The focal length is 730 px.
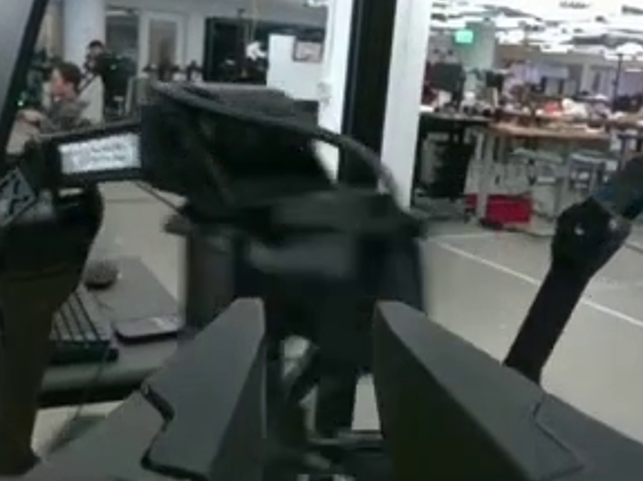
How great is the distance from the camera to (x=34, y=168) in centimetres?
50.8

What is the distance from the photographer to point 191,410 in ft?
0.230

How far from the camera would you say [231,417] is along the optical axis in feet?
0.227

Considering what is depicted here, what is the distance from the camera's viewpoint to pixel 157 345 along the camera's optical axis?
143.6 centimetres

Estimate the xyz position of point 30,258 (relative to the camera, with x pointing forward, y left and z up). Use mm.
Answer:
(535, 222, -14)

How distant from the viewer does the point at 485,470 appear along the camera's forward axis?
0.067 meters

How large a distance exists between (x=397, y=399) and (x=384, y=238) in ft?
0.861

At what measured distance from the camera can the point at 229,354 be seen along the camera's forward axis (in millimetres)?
85

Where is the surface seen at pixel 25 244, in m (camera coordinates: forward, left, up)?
(0.527, 0.222, -0.004)

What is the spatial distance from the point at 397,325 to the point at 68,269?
1.671 feet

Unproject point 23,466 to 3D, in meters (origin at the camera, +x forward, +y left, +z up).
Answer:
(0.627, 0.264, -0.200)

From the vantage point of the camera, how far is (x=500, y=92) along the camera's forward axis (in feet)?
19.101

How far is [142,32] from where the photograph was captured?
5.052 m

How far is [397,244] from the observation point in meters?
0.355
